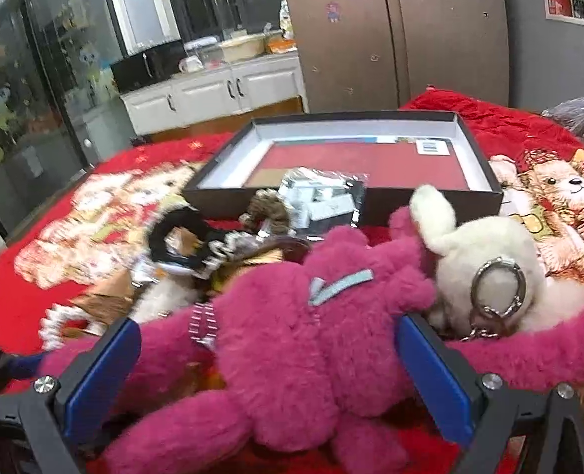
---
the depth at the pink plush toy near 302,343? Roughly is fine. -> Approximately 0.11 m
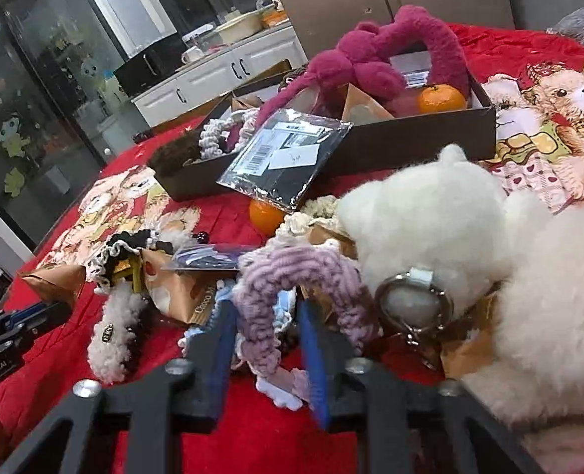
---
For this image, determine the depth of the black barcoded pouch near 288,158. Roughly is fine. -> Approximately 0.20 m
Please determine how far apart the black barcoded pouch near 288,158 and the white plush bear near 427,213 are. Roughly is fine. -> Approximately 0.14 m
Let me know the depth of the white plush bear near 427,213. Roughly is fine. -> Approximately 0.08 m
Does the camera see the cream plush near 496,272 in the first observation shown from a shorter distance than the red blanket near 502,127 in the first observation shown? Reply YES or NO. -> YES
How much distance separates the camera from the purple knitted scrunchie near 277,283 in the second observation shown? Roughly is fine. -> Approximately 0.11 m
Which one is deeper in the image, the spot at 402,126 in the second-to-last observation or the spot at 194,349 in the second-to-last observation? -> The spot at 402,126 in the second-to-last observation
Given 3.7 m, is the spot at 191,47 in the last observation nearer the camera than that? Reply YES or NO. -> YES
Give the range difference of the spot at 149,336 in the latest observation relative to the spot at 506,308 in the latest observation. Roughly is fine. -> Approximately 0.12 m
